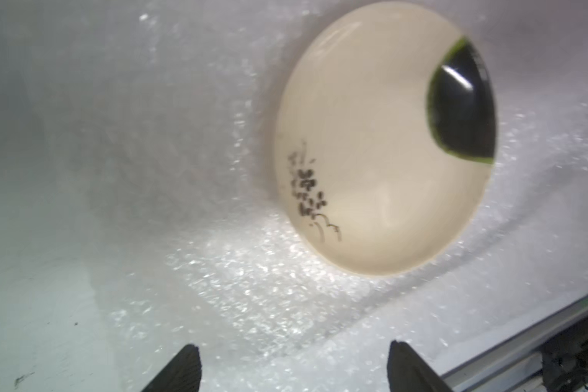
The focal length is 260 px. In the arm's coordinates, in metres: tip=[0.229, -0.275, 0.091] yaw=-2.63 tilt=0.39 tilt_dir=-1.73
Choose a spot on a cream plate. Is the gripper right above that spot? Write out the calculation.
Cream plate: pixel (378, 143)
Where the gripper would land: (268, 271)
Error right in the image ≈ 0.075 m
Error up in the image ≈ 0.079 m
Image right, in the arm's axes = (cos(yaw), sin(yaw)) = (cos(-2.63), sin(-2.63)) = (-0.872, -0.490)
Image up, in the arm's axes = (-sin(yaw), cos(yaw)) = (0.490, -0.872)
Move = error right · image right + error up · image up = 0.075 · (-0.872, -0.490) + 0.079 · (0.490, -0.872) = (-0.027, -0.106) m
Goal = tip + move = (0.229, -0.275) + (-0.027, -0.106) = (0.202, -0.381) m
Length of the move = √((-0.027)² + (-0.106)²) = 0.109 m
Lined up (within 0.02 m)? 0.109 ≥ 0.02, so no
